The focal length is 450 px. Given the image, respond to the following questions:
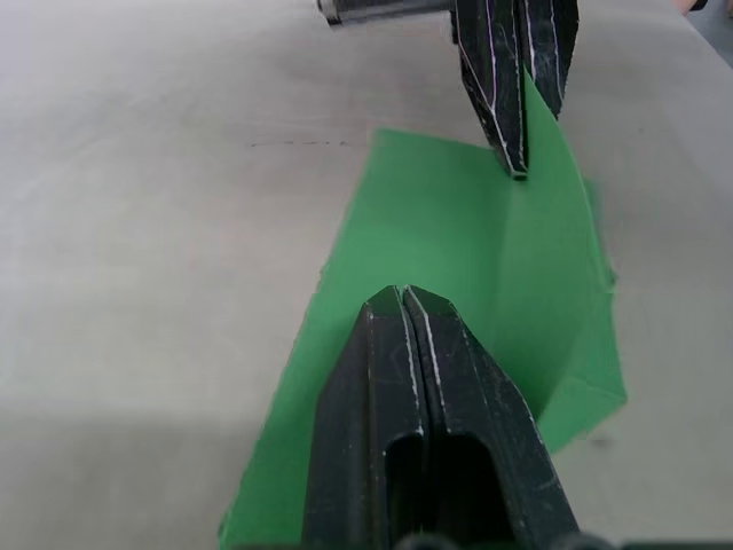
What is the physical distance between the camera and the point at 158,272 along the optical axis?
0.107 m

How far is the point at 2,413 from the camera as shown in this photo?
0.084 metres

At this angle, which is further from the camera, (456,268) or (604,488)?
(456,268)

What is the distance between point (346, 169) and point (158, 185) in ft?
0.175

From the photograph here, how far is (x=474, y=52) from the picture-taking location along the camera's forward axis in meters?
0.118

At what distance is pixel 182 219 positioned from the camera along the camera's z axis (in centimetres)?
11.8

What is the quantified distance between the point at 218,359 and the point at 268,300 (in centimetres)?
1.7

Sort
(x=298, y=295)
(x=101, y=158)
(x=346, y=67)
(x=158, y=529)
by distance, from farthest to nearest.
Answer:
(x=346, y=67)
(x=101, y=158)
(x=298, y=295)
(x=158, y=529)

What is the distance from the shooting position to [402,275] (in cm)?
10.6

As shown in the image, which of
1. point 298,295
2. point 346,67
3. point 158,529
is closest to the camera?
point 158,529

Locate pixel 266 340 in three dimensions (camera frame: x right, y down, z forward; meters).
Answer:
(-0.022, 0.014, 0.097)

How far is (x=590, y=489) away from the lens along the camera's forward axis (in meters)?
0.081

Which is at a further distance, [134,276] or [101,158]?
[101,158]

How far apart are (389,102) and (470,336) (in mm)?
110

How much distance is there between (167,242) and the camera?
113mm

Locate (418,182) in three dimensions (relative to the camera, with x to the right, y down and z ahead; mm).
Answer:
(15, -26, 129)

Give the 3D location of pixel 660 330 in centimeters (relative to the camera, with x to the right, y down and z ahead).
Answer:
(6.8, 1.3, 10.3)

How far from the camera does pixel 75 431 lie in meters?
0.083

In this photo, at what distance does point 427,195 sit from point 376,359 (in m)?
0.069

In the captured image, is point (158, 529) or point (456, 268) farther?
point (456, 268)

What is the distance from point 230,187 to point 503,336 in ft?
0.274

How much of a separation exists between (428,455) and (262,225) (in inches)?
3.09

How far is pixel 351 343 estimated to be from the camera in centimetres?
7.8
